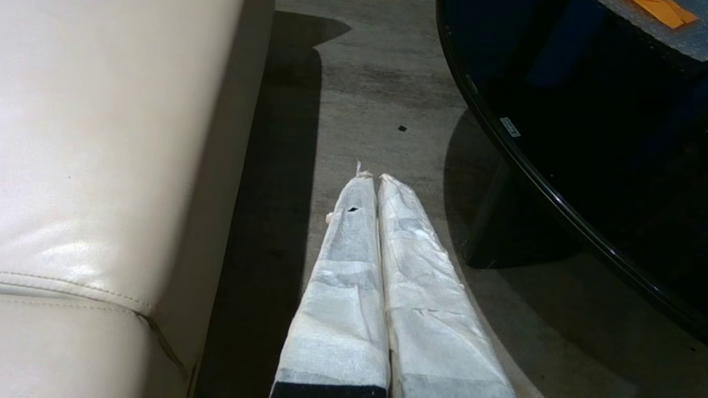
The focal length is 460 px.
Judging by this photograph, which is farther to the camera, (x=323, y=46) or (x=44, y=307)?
(x=323, y=46)

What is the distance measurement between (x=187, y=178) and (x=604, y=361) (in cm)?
76.2

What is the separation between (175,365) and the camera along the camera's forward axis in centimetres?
39.1

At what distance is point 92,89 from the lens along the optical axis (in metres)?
0.395

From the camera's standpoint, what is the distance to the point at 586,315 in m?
0.840

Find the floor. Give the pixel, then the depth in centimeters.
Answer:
(373, 94), 110.4 centimeters

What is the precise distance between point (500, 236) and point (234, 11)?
509 millimetres

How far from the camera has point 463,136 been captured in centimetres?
106.8

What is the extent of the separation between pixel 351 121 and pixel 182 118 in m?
0.663

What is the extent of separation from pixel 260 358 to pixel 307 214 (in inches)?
11.12

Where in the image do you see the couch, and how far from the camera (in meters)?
(56,164), 0.347 meters

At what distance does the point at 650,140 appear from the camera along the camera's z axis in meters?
0.472

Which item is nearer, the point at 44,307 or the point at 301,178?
the point at 44,307

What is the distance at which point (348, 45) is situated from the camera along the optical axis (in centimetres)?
120.0

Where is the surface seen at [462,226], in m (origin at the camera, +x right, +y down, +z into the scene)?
(0.211, 0.057, 0.918)

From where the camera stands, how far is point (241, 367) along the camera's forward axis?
688 mm

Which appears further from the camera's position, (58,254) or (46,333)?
(58,254)

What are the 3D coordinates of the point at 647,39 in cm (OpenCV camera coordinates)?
(35.9, -19.5, 58.5)

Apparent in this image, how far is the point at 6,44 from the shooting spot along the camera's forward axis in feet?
1.342
